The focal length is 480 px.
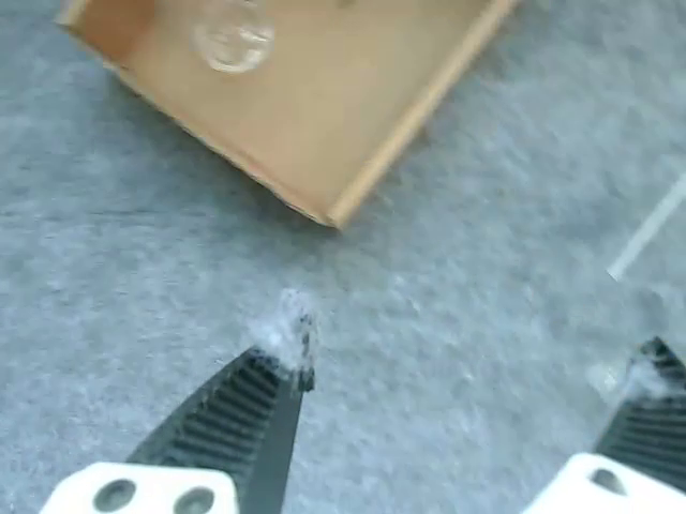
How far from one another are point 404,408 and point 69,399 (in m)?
0.17

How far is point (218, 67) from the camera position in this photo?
0.24 meters

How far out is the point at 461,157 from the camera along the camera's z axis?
22.7cm

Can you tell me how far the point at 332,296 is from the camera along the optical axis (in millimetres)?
233

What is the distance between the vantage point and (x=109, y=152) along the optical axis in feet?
0.81

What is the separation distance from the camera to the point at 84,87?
0.821ft

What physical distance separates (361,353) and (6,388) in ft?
0.61

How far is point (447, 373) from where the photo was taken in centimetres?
22.7

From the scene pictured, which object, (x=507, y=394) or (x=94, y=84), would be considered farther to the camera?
(x=94, y=84)

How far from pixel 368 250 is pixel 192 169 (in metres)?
0.10

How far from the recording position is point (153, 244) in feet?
0.80

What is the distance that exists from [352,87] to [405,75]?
2.6 centimetres

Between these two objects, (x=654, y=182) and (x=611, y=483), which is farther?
(x=654, y=182)

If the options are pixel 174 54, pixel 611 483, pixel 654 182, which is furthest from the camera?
pixel 174 54

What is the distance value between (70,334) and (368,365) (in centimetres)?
15.3

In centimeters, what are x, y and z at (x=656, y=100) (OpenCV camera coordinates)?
(14.1, -7.0, 21.7)

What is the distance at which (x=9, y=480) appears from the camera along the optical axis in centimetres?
25.3

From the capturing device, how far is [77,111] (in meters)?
0.25

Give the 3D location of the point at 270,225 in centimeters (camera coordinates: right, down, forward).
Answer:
(-3.5, -1.5, 23.7)

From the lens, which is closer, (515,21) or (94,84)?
(515,21)

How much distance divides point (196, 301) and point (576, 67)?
8.29 inches

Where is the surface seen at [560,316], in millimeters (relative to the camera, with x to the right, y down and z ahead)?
(99, 27, 222)

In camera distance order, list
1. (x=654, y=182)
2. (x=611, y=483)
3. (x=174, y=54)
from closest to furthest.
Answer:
(x=611, y=483), (x=654, y=182), (x=174, y=54)
